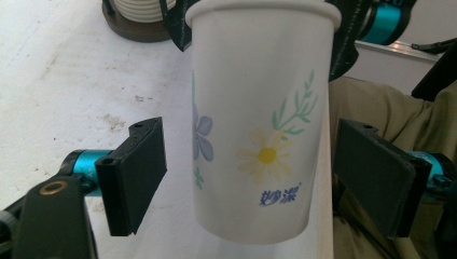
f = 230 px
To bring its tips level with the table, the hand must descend 7.8 cm.
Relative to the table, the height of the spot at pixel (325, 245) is 0.0 cm.
